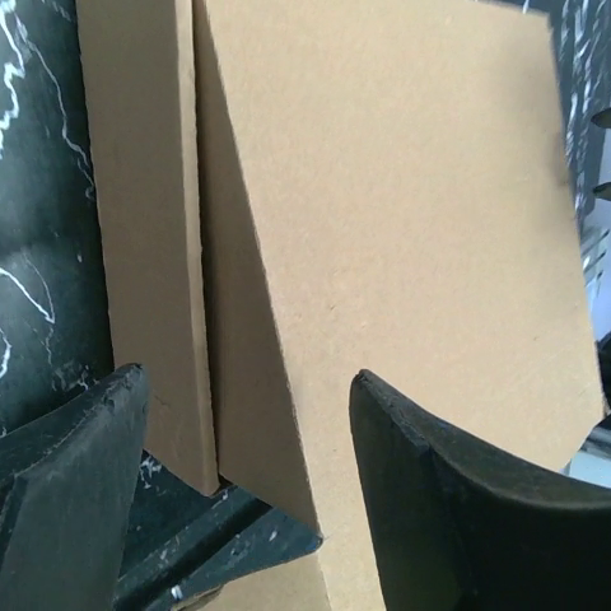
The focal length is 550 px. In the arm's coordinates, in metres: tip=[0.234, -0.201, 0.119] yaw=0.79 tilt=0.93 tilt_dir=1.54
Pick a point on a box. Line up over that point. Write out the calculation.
Box: at (390, 245)
Spot straight below the gripper: (70, 302)
Gap right in the image: about 0.082 m
Gap up in the image: about 0.025 m
Image right, in the arm's axes = (cos(yaw), sin(yaw)) = (cos(0.79), sin(0.79)) = (0.704, 0.710)
Image up, in the arm's axes = (-sin(yaw), cos(yaw)) = (-0.710, 0.704)
Move = gap right * image right + gap up * image up = 0.082 * (0.704, 0.710) + 0.025 * (-0.710, 0.704) = (0.040, 0.076) m
Target = tip + move = (0.234, -0.201) + (0.040, 0.076) = (0.274, -0.125) m
Distance to move = sqrt(0.040^2 + 0.076^2) = 0.086 m
Already lined up (within 0.02 m)? 0.086 >= 0.02, so no
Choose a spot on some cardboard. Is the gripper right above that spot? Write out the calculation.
Cardboard: at (135, 31)
Spot straight below the gripper: (70, 302)
Gap right in the image: about 0.009 m
Gap up in the image: about 0.093 m
Image right, in the arm's axes = (cos(yaw), sin(yaw)) = (cos(0.79), sin(0.79)) = (0.704, 0.710)
Image up, in the arm's axes = (-sin(yaw), cos(yaw)) = (-0.710, 0.704)
Move = gap right * image right + gap up * image up = 0.009 * (0.704, 0.710) + 0.093 * (-0.710, 0.704) = (-0.060, 0.072) m
Target = tip + move = (0.234, -0.201) + (-0.060, 0.072) = (0.174, -0.129) m
Distance to move = sqrt((-0.060)^2 + 0.072^2) = 0.094 m
Lined up (within 0.02 m)? 0.094 >= 0.02, so no
